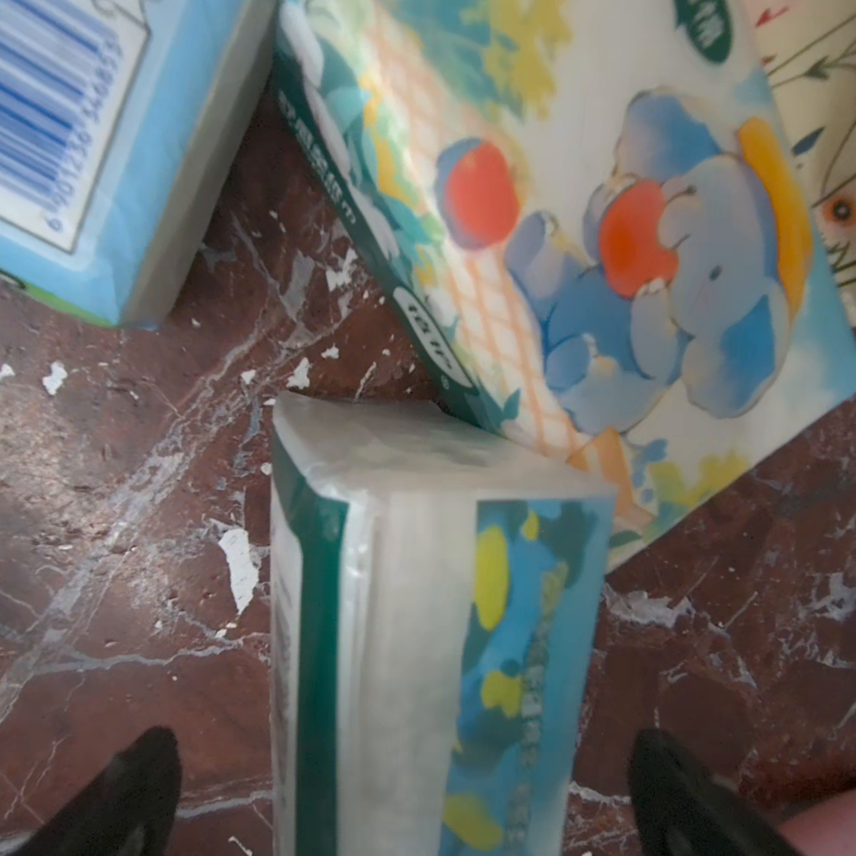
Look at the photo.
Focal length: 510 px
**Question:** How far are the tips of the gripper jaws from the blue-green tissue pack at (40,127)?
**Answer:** 0.12 m

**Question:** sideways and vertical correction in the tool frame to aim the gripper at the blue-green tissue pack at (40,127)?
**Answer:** Left: 0.06 m; up: 0.10 m

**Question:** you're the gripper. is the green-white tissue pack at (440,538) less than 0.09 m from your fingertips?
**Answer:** Yes

